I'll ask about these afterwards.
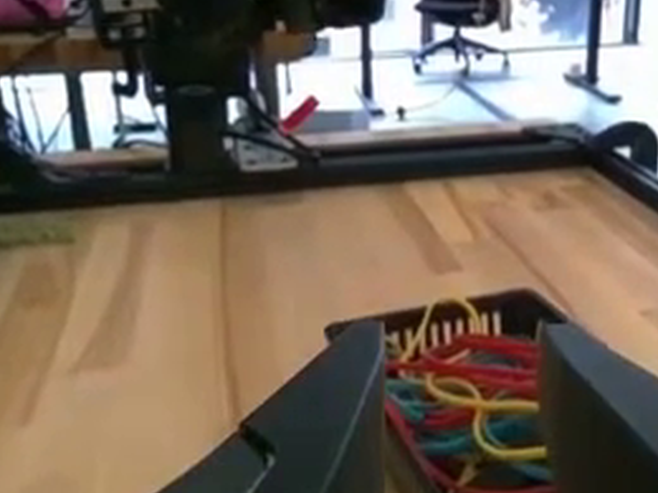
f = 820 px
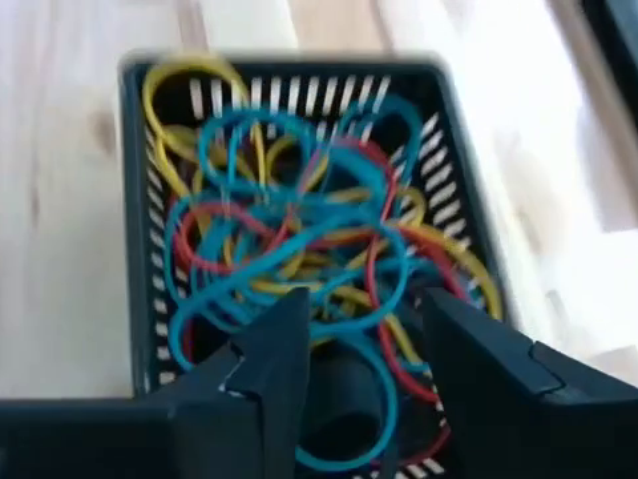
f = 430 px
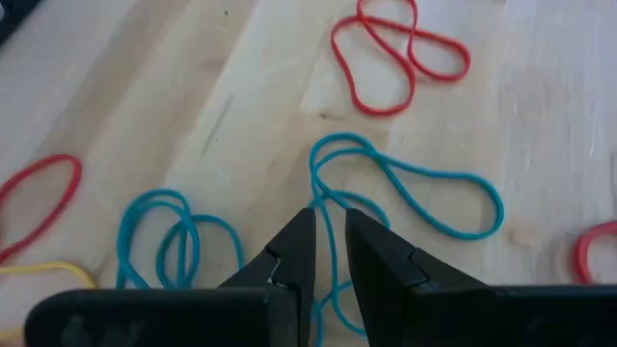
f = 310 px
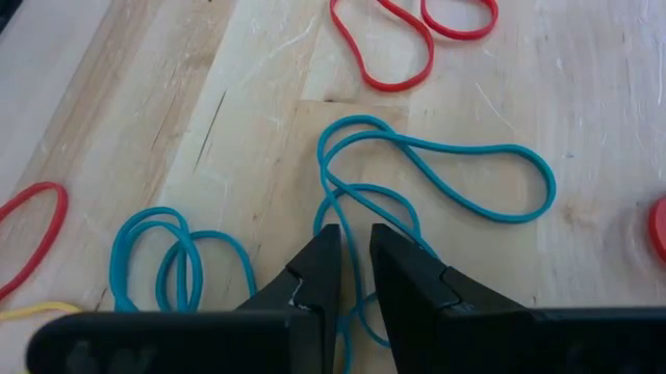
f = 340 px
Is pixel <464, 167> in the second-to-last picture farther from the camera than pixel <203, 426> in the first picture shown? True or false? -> False
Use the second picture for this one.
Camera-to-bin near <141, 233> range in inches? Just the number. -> 4.8
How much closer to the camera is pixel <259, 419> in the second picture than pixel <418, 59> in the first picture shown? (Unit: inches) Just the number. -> 174.4
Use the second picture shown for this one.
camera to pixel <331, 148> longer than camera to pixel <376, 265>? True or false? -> True
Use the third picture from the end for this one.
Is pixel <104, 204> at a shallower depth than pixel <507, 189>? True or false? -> True
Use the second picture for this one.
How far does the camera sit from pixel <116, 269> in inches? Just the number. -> 6.7
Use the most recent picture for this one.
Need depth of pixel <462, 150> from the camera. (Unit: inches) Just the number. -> 4.5
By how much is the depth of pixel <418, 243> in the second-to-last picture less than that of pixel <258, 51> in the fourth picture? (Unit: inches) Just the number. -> 1.2
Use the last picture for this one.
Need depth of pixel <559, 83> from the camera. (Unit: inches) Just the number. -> 4.7
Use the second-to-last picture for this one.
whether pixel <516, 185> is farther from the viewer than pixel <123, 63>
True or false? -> False
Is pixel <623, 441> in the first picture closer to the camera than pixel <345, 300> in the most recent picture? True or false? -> True
